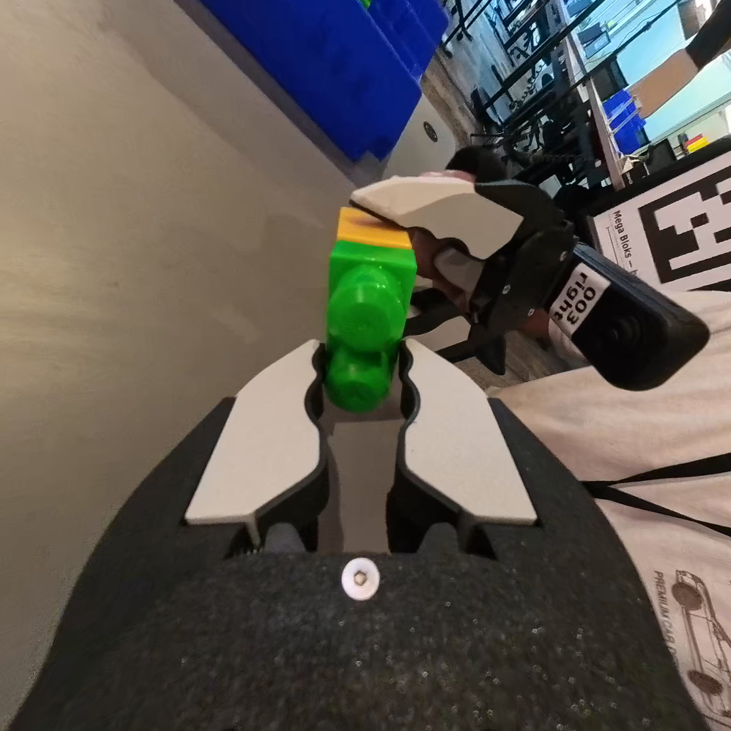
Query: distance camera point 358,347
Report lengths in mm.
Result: About 107 mm.
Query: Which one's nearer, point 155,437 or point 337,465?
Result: Point 155,437.
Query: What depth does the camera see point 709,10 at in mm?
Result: About 1710 mm.
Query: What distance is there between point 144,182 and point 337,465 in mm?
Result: About 238 mm.
